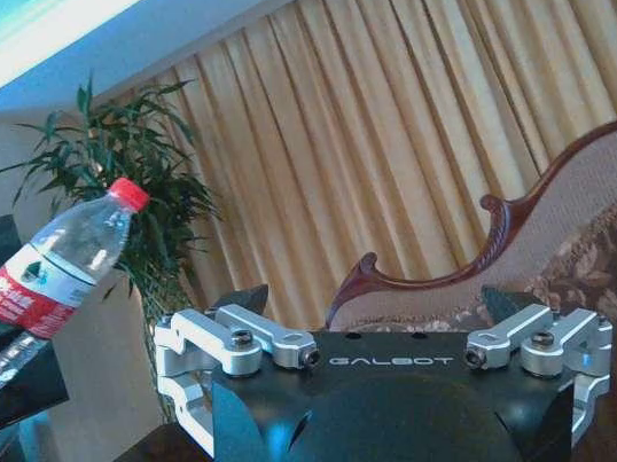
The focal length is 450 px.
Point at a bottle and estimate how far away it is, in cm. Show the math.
Pixel: (41, 284)
Edges: (20, 251), (79, 301)
Apparent span = √((79 - 20)² + (301 - 251)²) = 77 px
Real span ≈ 6.3 cm
Depth = focal length · real span / apparent span = 450 · 6.3 / 77 = 36.8 cm
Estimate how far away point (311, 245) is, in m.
2.611
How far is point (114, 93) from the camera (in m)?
2.838
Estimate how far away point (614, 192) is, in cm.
155.3
